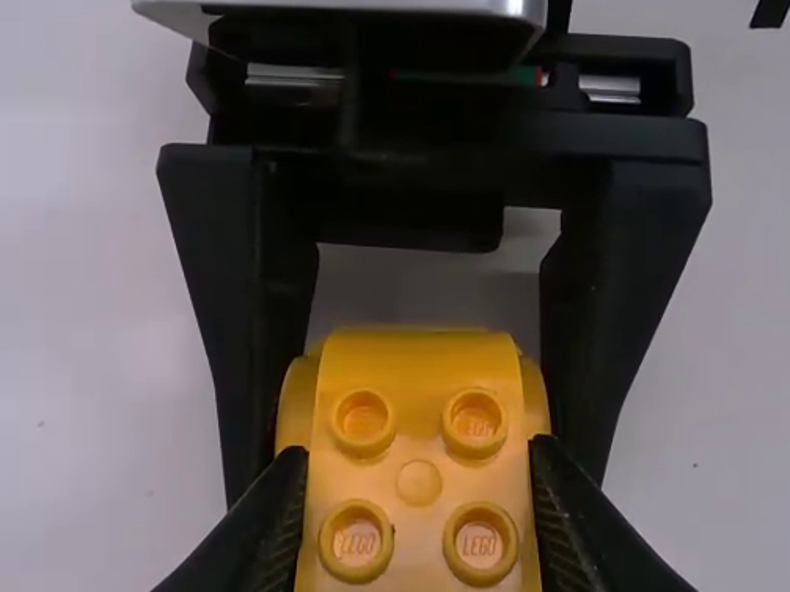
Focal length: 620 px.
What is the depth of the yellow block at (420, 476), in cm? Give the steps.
True span ≈ 3.1 cm
Edge pixels: (310, 476), (528, 476)
Span in the image = 528 - 310 = 218 px
Depth = focal length * true span / span in the image = 620 * 3.1 / 218 = 8.8 cm
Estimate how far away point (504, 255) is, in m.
0.19
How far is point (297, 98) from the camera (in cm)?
11.6
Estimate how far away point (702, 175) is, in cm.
11.0
